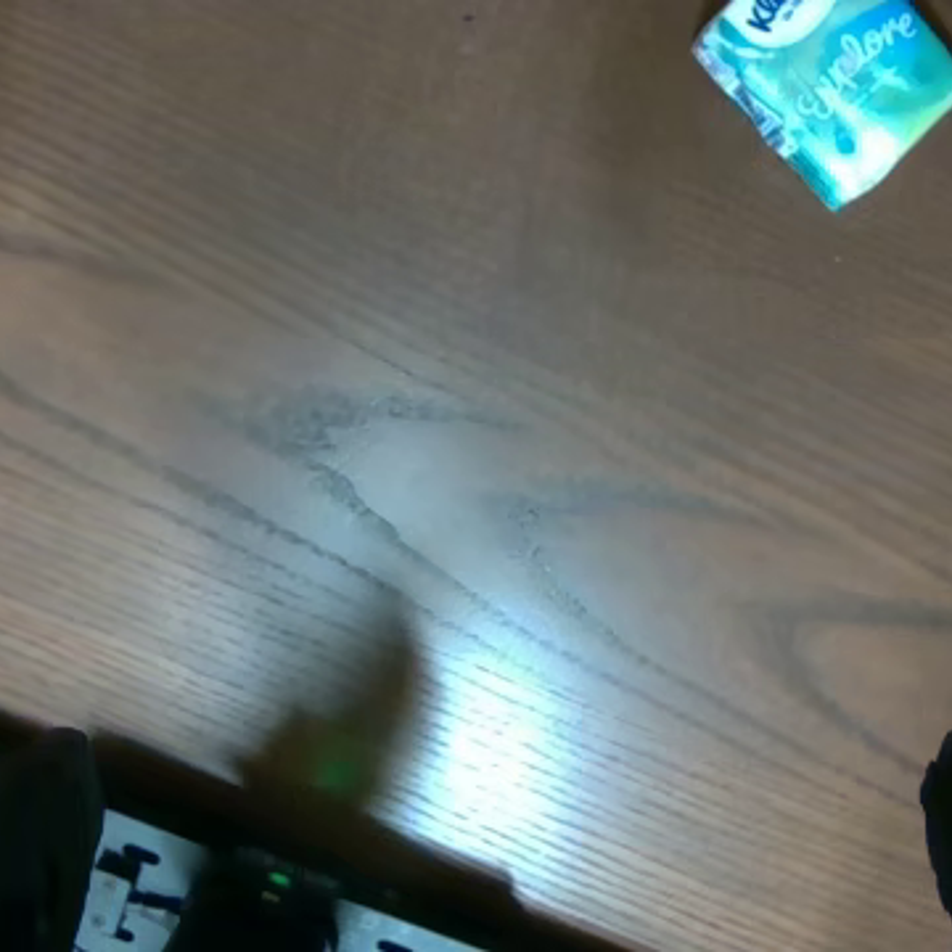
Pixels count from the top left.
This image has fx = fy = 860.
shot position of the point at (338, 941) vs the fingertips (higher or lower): lower
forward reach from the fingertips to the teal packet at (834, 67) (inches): 8.9
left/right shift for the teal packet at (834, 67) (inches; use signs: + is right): 4.1
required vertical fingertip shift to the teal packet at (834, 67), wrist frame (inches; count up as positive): 2.8
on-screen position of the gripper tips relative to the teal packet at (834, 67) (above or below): below
